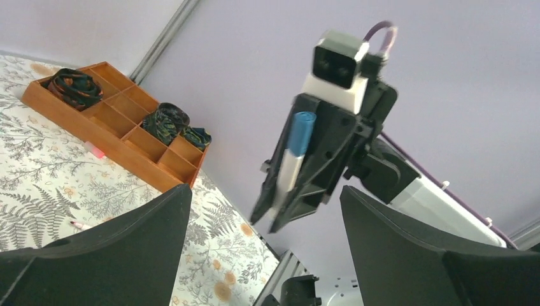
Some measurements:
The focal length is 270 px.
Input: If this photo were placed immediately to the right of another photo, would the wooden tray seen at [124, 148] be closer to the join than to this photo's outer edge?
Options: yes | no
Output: yes
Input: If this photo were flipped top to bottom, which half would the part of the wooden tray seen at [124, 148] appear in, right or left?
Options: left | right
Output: left
